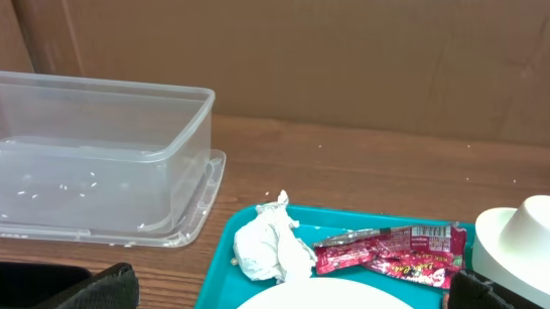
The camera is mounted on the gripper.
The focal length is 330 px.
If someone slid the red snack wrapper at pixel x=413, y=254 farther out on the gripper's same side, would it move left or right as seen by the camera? right
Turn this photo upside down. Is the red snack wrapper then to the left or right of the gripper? left
